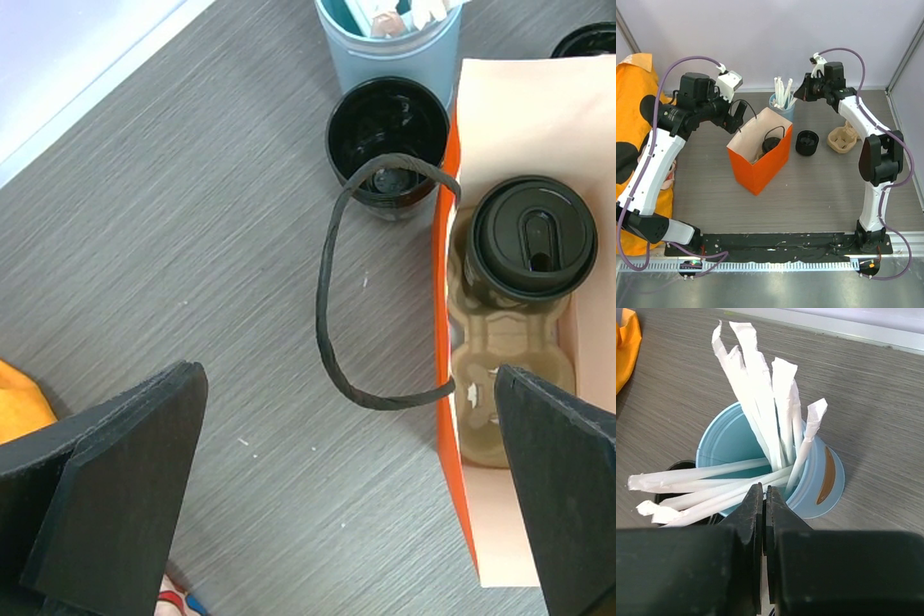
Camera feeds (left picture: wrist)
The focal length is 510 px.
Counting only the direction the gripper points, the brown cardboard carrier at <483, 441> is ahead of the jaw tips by 9.9 cm.
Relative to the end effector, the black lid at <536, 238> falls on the right.
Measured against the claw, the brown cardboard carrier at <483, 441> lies right.
